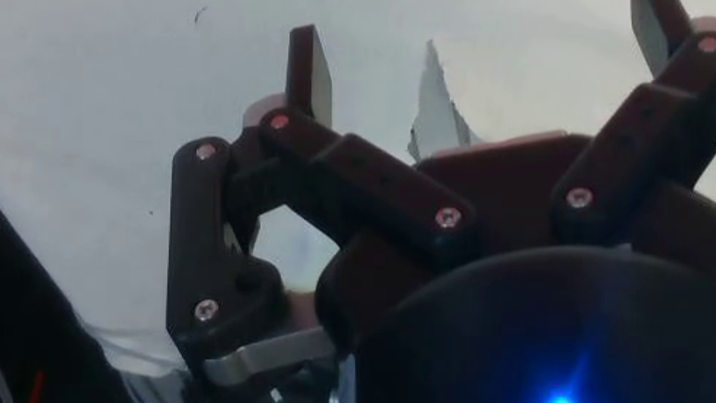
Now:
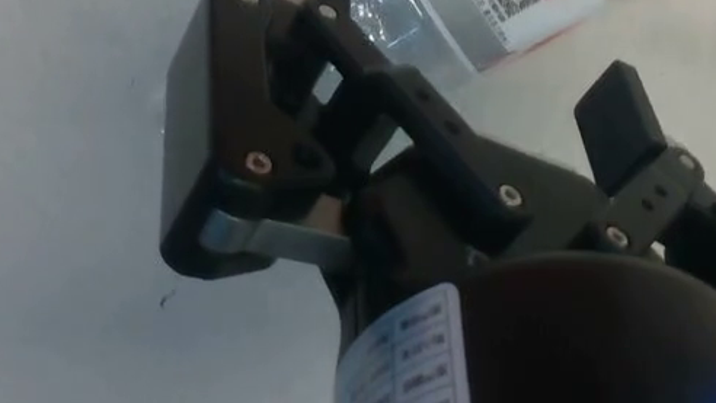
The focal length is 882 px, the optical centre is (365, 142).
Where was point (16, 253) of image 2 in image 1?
out of view
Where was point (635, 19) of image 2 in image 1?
out of view
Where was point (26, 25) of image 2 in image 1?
out of view
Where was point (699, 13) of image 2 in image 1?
out of view
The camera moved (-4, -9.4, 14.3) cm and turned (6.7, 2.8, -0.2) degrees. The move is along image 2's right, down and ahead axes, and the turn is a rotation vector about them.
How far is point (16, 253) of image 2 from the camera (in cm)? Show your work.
Same point in image 1: out of view, so can't triangulate
Depth by eye ≈ 42.4 cm
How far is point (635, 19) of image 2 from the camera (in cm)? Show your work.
Same point in image 1: out of view, so can't triangulate
Depth by eye ≈ 35.2 cm
